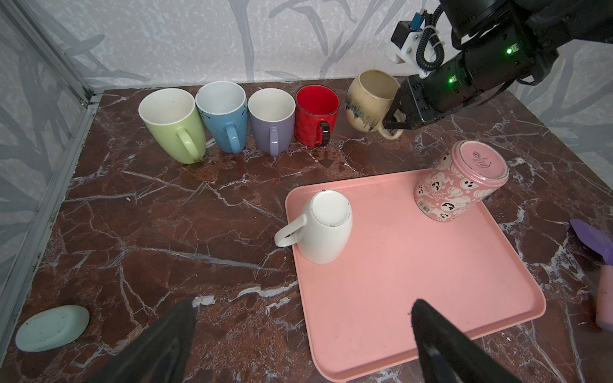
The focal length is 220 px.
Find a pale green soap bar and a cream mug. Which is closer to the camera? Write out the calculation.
Pale green soap bar: at (52, 328), depth: about 24.9 cm
Cream mug: at (368, 99), depth: about 38.2 cm
Depths: 24.9 < 38.2
Closer: pale green soap bar
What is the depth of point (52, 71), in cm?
44.5
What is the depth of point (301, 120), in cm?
41.5
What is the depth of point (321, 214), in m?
0.267
